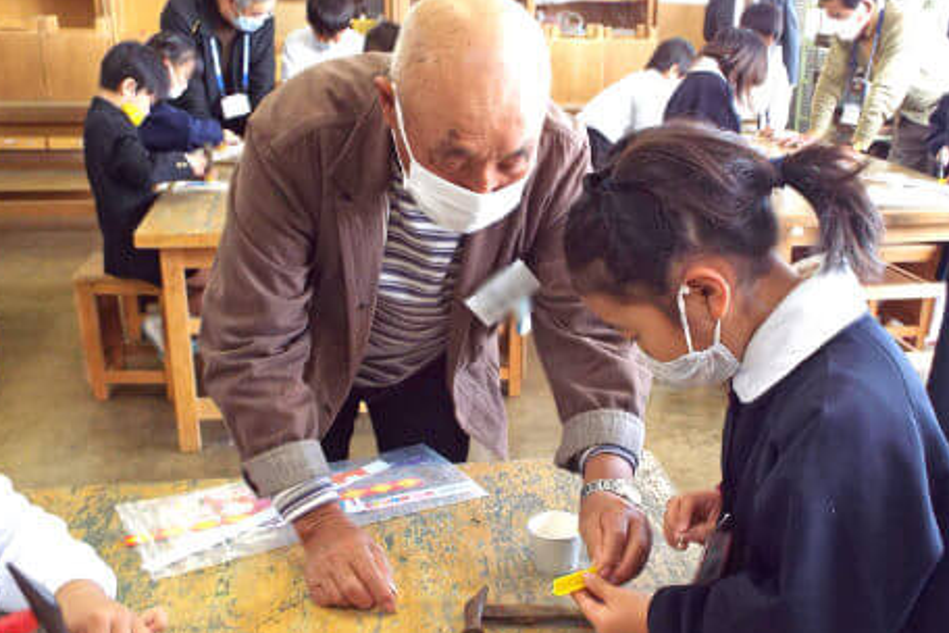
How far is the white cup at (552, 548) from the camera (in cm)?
119.0
